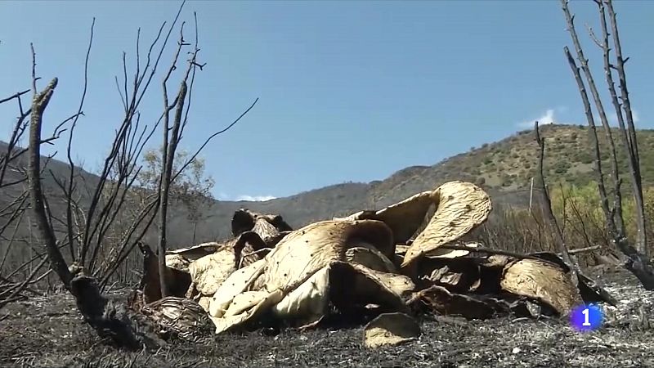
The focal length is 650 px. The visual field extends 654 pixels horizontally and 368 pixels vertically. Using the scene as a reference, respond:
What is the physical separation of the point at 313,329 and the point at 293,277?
32 centimetres

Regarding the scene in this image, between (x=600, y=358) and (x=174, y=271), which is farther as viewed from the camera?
(x=174, y=271)

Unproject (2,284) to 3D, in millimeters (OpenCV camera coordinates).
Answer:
(-1430, 446, 2848)

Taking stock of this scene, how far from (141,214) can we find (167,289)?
0.87 metres

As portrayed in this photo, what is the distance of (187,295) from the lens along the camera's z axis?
438 centimetres

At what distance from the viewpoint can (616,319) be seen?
10.7ft

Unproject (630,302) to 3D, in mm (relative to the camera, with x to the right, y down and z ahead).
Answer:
(1828, 711, 3885)

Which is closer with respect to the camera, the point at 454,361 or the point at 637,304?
the point at 454,361

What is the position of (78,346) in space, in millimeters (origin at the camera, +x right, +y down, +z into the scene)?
(-1174, 768, 3055)

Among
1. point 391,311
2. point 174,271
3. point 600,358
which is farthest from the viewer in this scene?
point 174,271

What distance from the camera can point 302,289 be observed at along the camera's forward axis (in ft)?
11.6

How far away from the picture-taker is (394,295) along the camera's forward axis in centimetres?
340

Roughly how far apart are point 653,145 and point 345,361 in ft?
117

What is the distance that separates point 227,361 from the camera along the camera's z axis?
2711 mm

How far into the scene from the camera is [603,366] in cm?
244

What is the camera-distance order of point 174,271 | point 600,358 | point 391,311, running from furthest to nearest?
point 174,271, point 391,311, point 600,358

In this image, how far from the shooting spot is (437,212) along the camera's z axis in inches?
166

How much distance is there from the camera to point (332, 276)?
3574mm

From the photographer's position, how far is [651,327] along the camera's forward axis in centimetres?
300

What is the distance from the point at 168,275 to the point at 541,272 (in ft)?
8.04

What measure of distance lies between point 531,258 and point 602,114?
133 cm

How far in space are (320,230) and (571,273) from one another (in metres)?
1.50

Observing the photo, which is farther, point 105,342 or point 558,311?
point 558,311
